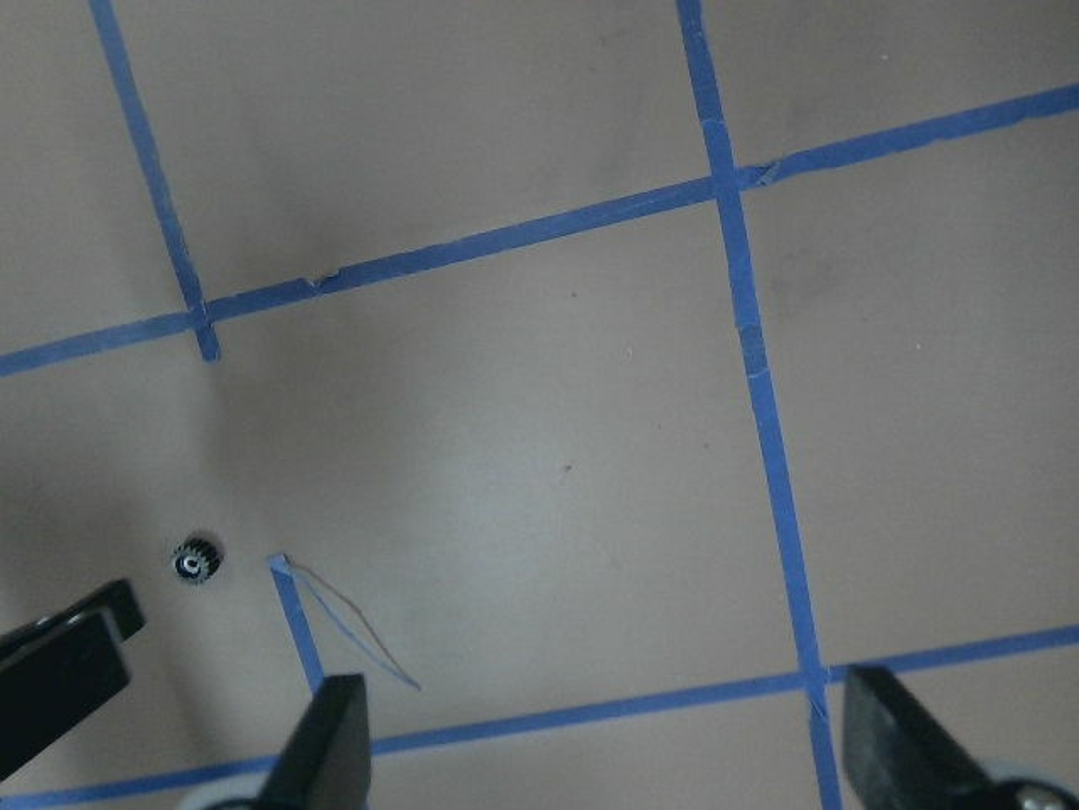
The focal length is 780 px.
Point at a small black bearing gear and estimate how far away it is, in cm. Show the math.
Location: (196, 557)
Endpoints: (178, 577), (212, 543)
Apparent size = sqrt((212 - 178)**2 + (577 - 543)**2) = 48 px
Real size ~ 2.5 cm
Distance from the camera = focal length * real size / apparent size = 780 * 2.5 / 48 = 40.6 cm
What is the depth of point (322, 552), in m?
0.391
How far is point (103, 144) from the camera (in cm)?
35.3
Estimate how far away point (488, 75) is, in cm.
33.2
